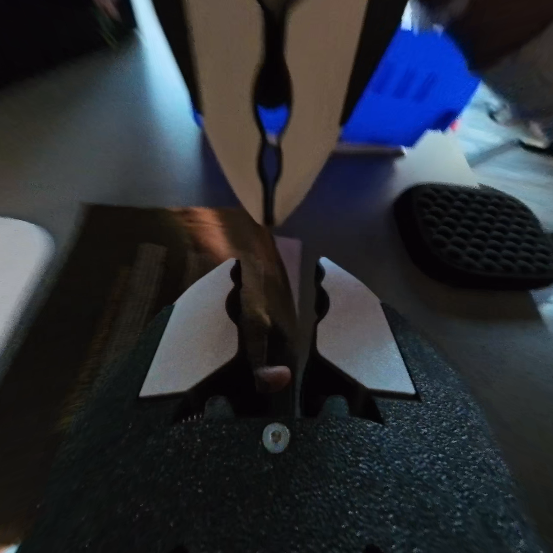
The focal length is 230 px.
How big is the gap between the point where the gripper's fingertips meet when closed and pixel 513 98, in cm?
22.0

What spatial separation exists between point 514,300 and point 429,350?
0.246 m

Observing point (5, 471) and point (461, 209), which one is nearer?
point (5, 471)

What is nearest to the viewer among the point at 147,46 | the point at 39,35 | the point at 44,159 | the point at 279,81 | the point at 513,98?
the point at 279,81

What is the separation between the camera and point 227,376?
69 mm

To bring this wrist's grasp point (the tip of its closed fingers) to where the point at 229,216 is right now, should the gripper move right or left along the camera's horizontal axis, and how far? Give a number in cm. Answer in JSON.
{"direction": "left", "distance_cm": 4.3}

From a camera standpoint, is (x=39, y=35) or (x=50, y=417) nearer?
(x=50, y=417)

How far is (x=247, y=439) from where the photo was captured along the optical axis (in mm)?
49

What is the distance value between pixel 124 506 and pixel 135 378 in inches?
1.22

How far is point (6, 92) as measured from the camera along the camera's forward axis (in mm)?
224

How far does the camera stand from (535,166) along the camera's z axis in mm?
1796

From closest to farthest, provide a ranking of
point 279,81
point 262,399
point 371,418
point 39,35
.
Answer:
point 371,418, point 279,81, point 262,399, point 39,35

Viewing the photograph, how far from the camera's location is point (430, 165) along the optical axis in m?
0.305

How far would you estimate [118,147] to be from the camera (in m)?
0.222

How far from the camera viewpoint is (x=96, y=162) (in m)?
0.210

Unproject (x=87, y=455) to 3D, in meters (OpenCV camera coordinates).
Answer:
(-0.041, 0.039, 0.051)

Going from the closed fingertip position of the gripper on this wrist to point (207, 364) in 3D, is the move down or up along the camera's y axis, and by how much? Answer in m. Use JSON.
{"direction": "down", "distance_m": 0.035}

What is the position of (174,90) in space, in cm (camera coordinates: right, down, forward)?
(-12.0, -22.0, 27.4)

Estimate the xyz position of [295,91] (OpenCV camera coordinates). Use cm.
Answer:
(0.7, -7.2, 9.1)

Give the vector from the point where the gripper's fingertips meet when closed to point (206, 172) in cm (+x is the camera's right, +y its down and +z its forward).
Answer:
(-6.9, -9.4, 8.5)

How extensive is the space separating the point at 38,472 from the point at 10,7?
35.9cm

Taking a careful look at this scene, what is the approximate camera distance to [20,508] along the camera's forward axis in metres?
0.114

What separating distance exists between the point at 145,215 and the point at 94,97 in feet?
0.538

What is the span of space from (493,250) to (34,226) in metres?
0.399

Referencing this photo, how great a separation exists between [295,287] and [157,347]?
5.13 inches

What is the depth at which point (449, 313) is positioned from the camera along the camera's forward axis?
0.687 feet

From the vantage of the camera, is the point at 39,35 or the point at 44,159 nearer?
the point at 44,159
